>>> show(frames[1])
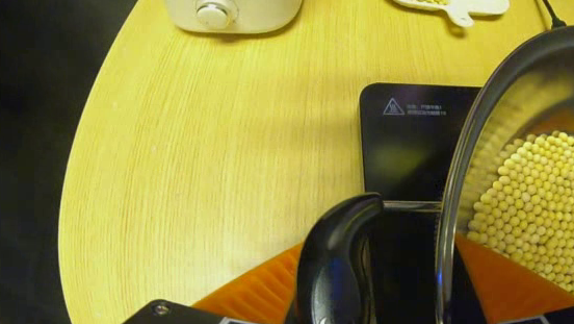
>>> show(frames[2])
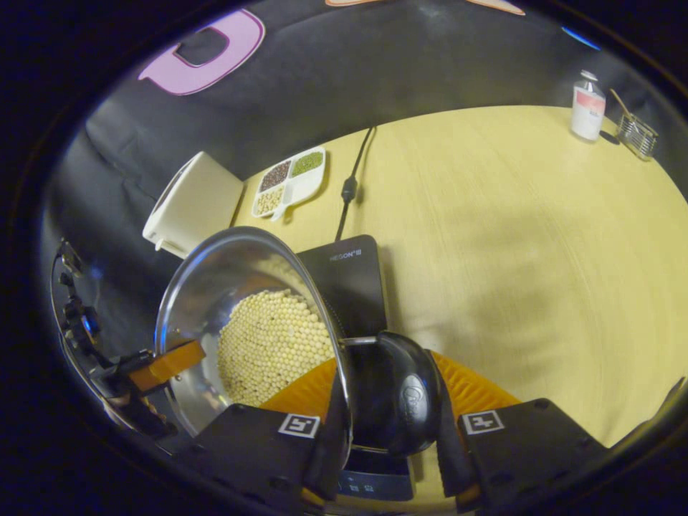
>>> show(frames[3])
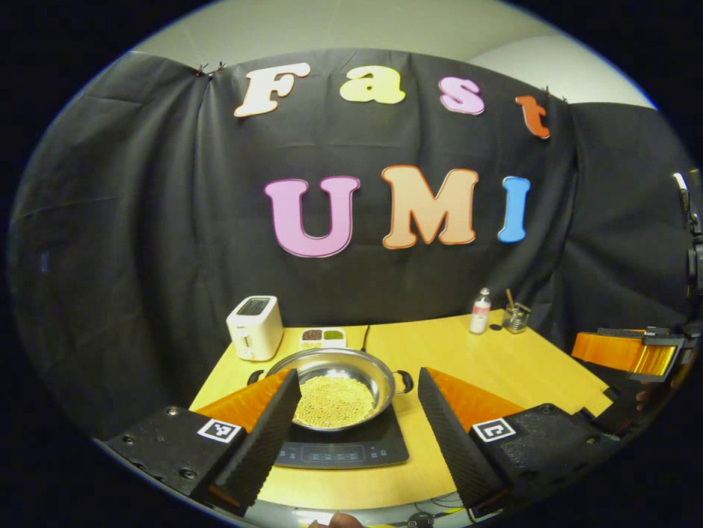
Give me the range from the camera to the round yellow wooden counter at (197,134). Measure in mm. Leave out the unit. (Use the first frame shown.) 253
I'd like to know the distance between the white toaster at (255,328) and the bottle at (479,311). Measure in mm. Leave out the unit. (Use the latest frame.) 738
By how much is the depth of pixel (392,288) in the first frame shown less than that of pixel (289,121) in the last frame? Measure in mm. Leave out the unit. 495
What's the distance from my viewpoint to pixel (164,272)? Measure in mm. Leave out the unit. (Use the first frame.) 224
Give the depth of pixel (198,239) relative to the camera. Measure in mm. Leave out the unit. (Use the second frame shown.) 364
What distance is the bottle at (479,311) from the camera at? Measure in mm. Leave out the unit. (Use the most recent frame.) 741
